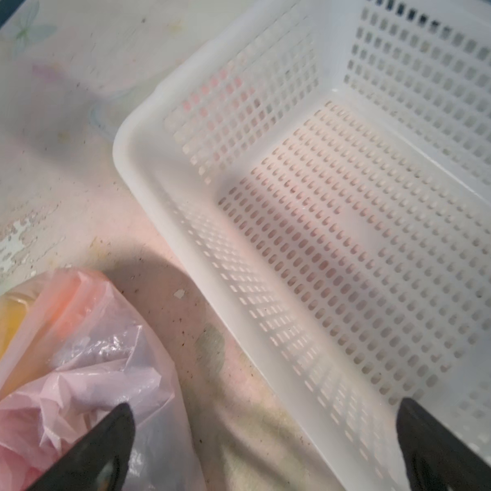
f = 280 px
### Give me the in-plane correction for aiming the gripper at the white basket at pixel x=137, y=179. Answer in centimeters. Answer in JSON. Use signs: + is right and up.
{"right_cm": -8.4, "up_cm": 4.5}

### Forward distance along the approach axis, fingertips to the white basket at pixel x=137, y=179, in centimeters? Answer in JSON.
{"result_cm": 12.9}

